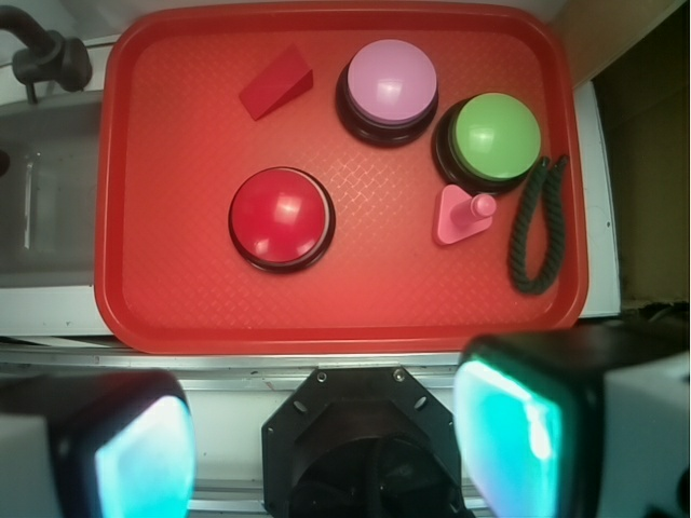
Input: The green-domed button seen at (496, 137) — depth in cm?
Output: 27.0 cm
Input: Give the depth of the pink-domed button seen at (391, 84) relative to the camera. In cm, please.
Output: 27.2 cm
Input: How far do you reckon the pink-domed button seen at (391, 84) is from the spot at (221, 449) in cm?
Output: 32.2 cm
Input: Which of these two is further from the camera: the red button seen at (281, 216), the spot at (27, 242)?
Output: the spot at (27, 242)
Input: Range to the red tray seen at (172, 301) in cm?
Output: 29.3 cm
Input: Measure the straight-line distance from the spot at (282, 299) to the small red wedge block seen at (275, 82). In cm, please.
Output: 18.0 cm
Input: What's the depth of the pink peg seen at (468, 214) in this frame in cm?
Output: 27.5 cm
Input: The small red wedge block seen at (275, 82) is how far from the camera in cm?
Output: 29.1 cm
